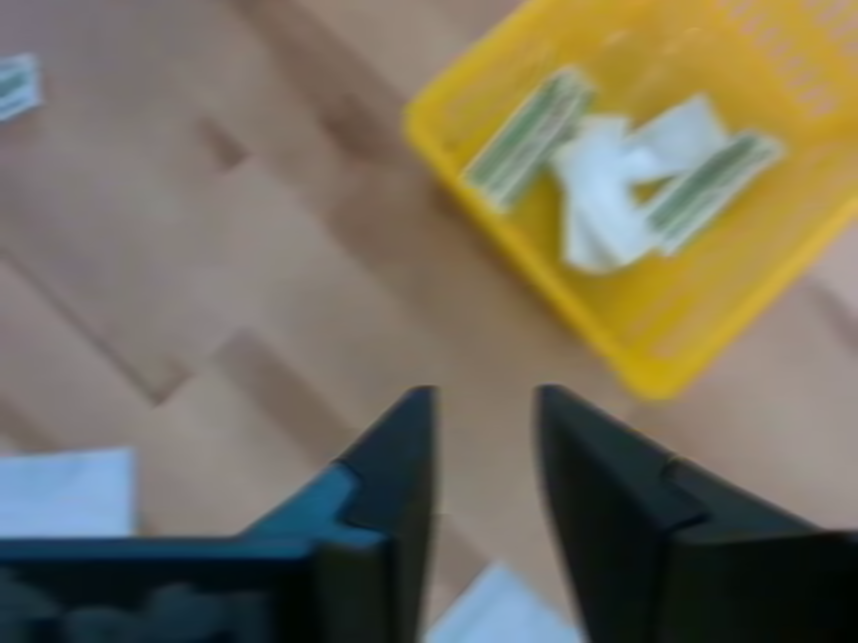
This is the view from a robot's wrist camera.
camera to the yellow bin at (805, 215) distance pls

7.5 inches

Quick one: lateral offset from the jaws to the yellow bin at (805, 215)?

4.3 inches to the right

